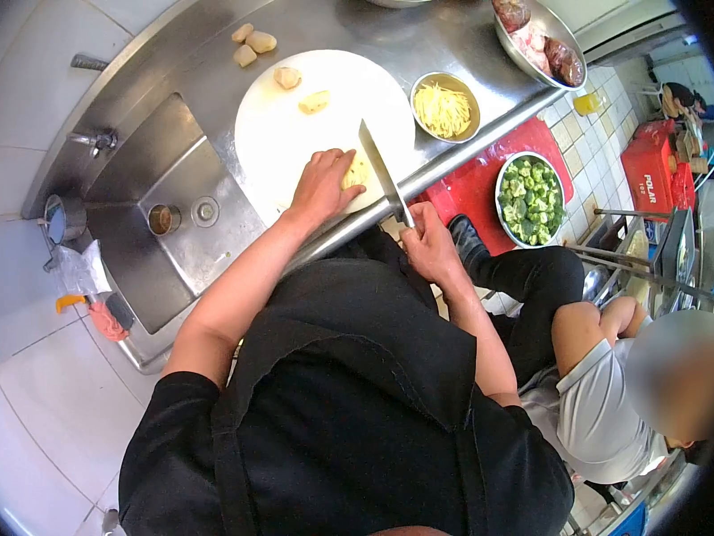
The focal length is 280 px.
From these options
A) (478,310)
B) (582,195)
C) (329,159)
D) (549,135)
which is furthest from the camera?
(582,195)

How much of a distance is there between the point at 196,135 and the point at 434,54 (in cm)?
83.5

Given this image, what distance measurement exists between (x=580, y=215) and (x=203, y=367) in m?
2.23

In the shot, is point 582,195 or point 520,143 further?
point 582,195

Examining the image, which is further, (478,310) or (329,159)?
(329,159)

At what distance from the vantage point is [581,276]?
1.444ft

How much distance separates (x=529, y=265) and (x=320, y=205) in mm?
451

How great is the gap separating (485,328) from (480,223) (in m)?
0.58

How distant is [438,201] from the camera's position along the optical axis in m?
0.88

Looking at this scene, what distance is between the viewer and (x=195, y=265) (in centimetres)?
95.2

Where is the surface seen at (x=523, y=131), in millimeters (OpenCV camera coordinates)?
(660, -511, 829)

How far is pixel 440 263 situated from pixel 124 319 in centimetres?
87.0

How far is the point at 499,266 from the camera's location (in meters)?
0.67

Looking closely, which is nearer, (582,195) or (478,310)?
(478,310)

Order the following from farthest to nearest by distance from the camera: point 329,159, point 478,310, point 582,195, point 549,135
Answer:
point 582,195
point 549,135
point 329,159
point 478,310

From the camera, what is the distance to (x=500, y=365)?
1.252 feet

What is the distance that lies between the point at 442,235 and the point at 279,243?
249mm

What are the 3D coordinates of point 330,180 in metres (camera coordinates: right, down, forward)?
(-0.043, -0.143, 0.438)

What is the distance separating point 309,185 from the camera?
0.44 meters

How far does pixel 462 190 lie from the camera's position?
87.3 centimetres

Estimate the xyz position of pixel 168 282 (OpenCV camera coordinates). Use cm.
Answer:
(-70.7, 6.4, 86.2)

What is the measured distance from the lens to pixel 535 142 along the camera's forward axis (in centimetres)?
84.8

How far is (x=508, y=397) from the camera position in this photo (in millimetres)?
346
